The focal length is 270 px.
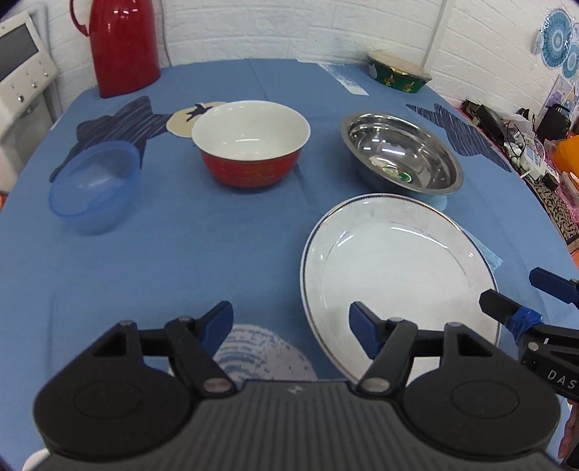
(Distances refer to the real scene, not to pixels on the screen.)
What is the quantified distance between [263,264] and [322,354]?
0.270 ft

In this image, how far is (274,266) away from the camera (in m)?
0.211

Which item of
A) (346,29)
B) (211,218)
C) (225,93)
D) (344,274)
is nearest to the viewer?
(344,274)

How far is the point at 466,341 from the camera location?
0.079 metres

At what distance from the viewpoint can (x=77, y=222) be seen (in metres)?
0.173

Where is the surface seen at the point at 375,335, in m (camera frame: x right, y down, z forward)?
(0.032, 0.039, 0.104)

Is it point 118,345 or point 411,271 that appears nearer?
point 118,345

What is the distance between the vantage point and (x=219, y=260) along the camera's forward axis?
8.13 inches

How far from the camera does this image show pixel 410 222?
0.771 feet

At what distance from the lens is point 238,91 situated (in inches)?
15.17

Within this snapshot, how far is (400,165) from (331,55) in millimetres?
435

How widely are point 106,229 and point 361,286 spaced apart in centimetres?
23.1

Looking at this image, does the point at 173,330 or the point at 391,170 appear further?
the point at 391,170

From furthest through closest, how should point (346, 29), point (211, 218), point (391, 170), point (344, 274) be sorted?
point (346, 29), point (391, 170), point (211, 218), point (344, 274)

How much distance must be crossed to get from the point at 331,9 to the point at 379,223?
0.543 meters

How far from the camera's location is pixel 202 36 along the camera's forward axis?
427mm

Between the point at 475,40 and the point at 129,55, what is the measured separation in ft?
2.972

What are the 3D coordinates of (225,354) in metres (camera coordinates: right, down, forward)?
(-0.050, 0.077, 0.166)

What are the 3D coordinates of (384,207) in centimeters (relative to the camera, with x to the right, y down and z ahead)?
(7.6, -2.9, 23.1)

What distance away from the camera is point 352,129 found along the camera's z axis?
27.5cm

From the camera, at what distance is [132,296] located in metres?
0.177

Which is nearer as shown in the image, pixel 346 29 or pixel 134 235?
pixel 134 235

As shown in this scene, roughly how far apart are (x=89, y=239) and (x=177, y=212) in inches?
3.70
